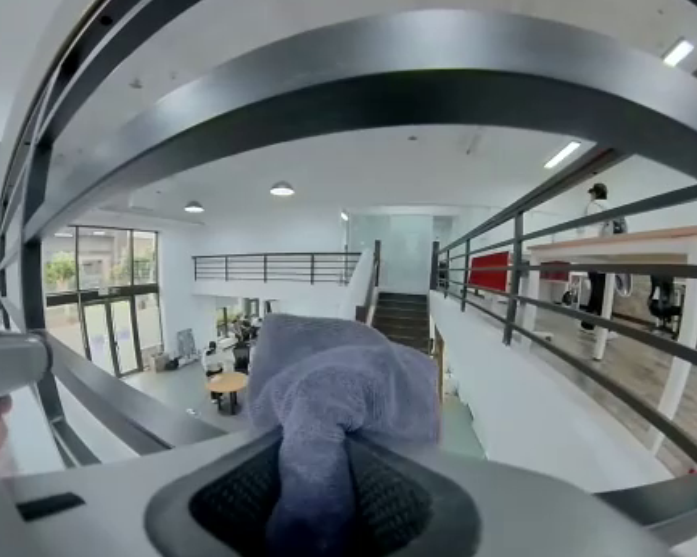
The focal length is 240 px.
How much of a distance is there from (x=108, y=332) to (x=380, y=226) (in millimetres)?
9035

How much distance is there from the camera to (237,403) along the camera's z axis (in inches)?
190.92

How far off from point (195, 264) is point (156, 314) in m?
2.280

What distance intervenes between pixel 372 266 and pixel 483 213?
126.05 inches

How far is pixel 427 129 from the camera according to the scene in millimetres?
5059

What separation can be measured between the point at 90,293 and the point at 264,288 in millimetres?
5099

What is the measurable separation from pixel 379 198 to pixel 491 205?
2797mm

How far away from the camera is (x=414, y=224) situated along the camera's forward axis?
787.1cm

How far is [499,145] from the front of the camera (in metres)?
5.021

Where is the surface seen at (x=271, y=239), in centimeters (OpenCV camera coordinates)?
(-234.9, -125.5, 728.9)

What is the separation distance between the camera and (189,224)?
739.1 cm

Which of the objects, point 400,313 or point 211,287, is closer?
point 400,313

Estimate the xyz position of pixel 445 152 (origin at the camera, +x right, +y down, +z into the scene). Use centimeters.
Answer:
(244.8, -317.4, 582.7)

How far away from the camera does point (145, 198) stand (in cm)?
455.1

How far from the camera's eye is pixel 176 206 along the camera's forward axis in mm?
6363

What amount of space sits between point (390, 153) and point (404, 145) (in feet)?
1.369

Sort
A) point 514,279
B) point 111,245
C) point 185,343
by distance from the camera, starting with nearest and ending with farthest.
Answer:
1. point 514,279
2. point 111,245
3. point 185,343

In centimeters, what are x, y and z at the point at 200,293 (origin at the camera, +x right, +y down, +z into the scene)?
(-528.1, 44.6, 776.4)

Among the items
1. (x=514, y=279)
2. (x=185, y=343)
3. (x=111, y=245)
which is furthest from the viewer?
(x=185, y=343)

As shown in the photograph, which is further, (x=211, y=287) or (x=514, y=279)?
(x=211, y=287)

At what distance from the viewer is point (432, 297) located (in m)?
5.456

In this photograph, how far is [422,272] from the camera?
301.55 inches
